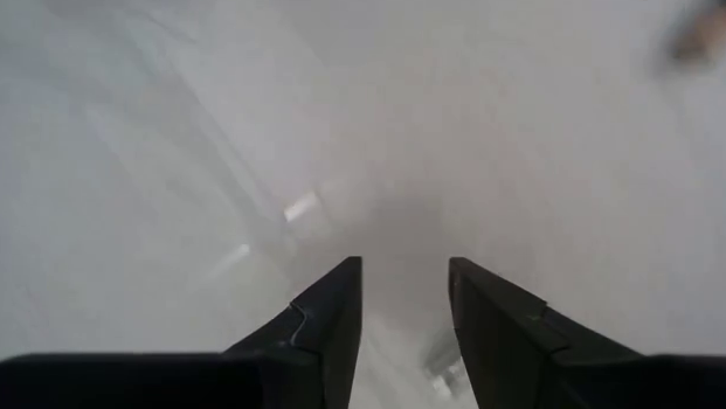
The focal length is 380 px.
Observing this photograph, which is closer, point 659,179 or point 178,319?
point 659,179

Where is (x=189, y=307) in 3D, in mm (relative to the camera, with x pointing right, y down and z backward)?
(-80, 48, -177)

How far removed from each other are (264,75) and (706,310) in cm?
21.3

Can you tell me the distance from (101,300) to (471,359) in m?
0.177

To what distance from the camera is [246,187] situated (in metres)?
0.176

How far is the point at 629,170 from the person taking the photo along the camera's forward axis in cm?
15.6

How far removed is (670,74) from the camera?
0.510 feet

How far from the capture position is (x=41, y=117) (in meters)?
0.190

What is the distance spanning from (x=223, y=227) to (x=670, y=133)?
0.647 feet

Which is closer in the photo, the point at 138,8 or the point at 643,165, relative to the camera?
the point at 643,165

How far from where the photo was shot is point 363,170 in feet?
0.557

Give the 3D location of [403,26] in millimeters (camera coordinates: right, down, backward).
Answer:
(18, -80, -170)

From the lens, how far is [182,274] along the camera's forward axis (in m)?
0.178

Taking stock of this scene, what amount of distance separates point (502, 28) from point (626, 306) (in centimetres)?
12.9

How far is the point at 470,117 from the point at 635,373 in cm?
13.8

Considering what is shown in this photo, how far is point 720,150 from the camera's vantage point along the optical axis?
152 millimetres

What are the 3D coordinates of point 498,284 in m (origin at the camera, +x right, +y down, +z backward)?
(0.030, 0.017, -0.083)

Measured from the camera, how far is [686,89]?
0.507 ft

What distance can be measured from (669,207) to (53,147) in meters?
0.283

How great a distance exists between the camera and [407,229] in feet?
0.545

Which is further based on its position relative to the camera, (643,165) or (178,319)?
(178,319)
